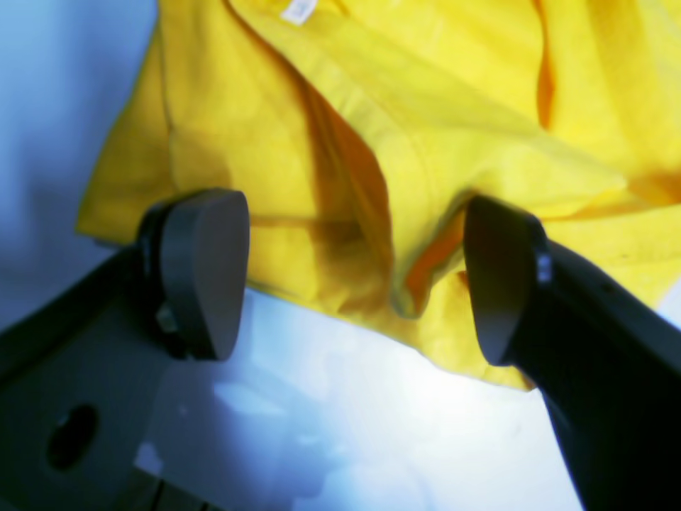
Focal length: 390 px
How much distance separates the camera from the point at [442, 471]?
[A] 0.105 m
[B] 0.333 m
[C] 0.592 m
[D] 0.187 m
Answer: [D] 0.187 m
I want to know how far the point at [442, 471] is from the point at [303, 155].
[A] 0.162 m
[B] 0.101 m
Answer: [A] 0.162 m
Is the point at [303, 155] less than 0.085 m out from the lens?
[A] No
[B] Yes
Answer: [A] No
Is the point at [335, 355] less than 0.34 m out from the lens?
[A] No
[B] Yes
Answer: [B] Yes
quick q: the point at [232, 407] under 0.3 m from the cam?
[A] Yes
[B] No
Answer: [A] Yes
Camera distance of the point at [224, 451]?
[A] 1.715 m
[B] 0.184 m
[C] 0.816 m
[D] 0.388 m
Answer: [B] 0.184 m
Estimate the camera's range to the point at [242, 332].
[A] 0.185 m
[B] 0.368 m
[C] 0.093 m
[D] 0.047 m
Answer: [A] 0.185 m
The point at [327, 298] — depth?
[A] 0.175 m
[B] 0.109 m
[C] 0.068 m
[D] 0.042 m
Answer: [A] 0.175 m
